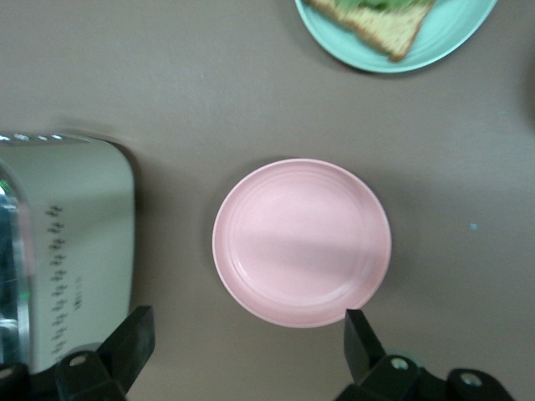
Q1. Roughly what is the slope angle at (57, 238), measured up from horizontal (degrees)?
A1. 88

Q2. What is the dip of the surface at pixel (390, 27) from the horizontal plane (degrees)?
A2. 4

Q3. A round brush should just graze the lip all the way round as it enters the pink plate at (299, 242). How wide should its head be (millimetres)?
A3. 192

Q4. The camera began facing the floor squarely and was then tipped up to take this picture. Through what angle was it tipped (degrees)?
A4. 12

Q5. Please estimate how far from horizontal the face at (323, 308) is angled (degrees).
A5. 23

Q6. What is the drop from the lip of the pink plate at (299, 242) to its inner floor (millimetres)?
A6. 15

